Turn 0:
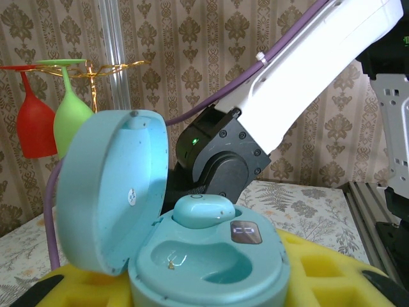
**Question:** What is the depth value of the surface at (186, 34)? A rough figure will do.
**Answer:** 29 inches

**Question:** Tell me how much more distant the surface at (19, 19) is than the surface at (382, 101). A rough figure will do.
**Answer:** 9 inches

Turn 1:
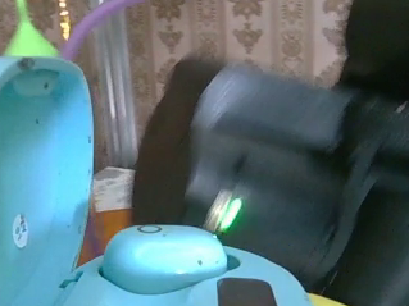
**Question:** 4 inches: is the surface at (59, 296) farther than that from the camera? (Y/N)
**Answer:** N

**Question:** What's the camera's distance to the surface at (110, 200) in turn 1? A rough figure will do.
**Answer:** 31 inches

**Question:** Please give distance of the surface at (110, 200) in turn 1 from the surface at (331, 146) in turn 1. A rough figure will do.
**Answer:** 26 inches

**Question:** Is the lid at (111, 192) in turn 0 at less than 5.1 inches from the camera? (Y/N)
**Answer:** Y

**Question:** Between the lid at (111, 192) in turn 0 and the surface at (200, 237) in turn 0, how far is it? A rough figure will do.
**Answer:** 1 inch

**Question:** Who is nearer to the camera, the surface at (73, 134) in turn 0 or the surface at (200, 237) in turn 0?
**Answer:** the surface at (200, 237) in turn 0

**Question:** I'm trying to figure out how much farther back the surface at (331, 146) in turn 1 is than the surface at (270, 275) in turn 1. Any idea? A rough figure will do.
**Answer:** 3 inches

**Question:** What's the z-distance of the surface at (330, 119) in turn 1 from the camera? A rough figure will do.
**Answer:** 6 inches

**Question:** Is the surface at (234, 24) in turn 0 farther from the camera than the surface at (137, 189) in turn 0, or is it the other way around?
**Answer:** the surface at (234, 24) in turn 0

